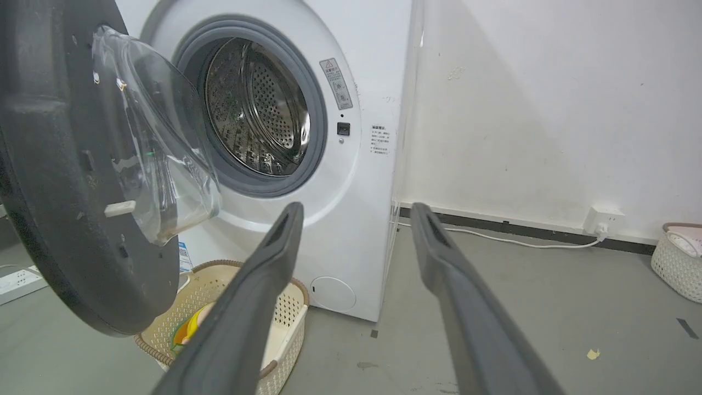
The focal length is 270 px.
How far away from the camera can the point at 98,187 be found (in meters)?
0.217

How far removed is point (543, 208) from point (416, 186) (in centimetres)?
44.4

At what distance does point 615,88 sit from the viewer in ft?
2.397

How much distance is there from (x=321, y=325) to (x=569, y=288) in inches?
28.47

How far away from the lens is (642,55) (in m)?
0.680

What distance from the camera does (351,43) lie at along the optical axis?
388 mm

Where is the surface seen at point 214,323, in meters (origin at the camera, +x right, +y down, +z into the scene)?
(-0.031, 0.030, 0.062)

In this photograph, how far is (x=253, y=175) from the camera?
0.610 m

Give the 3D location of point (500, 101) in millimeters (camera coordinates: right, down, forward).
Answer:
(471, -286, 827)

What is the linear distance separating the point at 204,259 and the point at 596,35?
121.4 centimetres

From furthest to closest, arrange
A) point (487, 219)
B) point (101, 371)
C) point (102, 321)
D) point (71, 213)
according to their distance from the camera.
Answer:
point (487, 219)
point (101, 371)
point (102, 321)
point (71, 213)

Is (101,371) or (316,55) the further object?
(101,371)

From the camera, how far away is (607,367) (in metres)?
0.559

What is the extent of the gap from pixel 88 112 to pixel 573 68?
41.15 inches

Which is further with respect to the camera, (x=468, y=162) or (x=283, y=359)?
(x=468, y=162)

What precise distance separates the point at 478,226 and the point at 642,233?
21.10 inches

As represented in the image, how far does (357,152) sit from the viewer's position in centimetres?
47.2

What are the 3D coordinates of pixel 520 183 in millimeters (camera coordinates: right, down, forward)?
(592, -33, 916)

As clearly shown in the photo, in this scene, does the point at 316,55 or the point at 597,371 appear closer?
the point at 316,55

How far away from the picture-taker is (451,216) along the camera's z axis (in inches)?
40.57

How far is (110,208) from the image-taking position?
229 millimetres

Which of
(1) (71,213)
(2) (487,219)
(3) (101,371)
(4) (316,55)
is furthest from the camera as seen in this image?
(2) (487,219)

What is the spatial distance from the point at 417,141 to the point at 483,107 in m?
0.230
